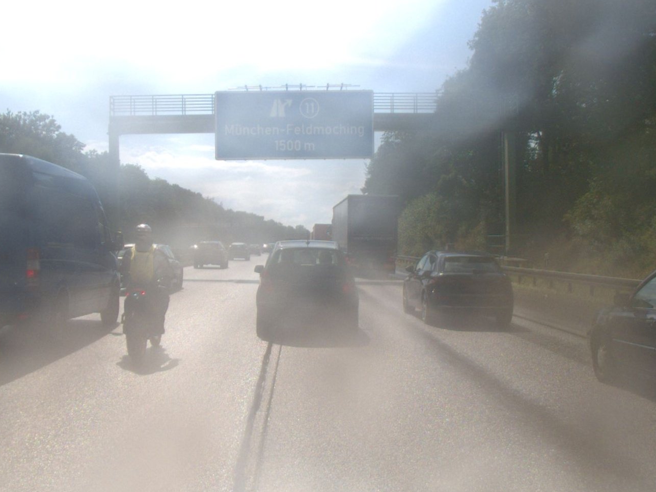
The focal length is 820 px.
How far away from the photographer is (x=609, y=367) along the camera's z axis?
9.51 meters

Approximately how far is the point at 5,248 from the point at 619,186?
3361 cm

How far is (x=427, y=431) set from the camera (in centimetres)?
671

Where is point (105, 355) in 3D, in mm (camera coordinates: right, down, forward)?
(-3047, 1425, 11207)

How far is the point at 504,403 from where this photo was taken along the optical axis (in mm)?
8029

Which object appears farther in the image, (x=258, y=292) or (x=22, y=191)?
(x=258, y=292)

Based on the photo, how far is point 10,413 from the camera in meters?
7.30

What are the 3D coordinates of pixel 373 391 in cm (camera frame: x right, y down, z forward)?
(47, 146, 867)

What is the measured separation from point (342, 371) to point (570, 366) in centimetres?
298

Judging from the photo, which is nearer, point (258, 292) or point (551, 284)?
point (258, 292)

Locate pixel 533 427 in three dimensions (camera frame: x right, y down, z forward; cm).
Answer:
(171, 144, 690)

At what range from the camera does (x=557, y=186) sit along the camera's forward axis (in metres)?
48.3

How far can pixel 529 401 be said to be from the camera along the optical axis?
27.2 ft

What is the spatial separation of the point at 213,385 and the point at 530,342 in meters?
6.38

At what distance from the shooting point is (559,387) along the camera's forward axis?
9151 millimetres

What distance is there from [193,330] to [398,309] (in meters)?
6.97

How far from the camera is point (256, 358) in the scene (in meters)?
11.3

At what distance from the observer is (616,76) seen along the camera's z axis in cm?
4602

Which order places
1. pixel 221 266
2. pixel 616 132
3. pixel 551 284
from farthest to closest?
1. pixel 221 266
2. pixel 616 132
3. pixel 551 284

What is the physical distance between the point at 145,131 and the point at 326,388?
34.5 metres

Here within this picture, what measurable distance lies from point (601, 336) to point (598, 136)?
3538 centimetres

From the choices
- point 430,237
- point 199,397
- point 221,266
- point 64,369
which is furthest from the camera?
point 430,237
